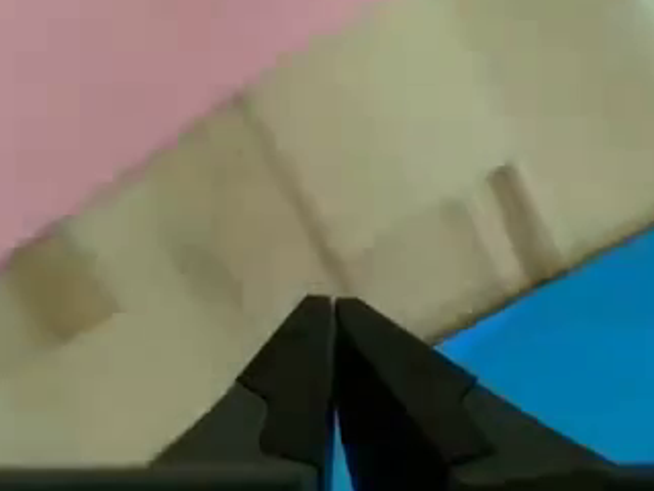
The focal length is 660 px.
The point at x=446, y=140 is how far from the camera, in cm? About 15.2 cm.
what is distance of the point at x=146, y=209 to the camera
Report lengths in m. About 0.143 m.
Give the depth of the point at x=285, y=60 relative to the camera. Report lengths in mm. About 144 mm.
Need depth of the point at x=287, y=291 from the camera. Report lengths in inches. About 5.9 in.
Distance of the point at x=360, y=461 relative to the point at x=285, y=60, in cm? About 8.9 cm.
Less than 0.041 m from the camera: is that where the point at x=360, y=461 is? No.
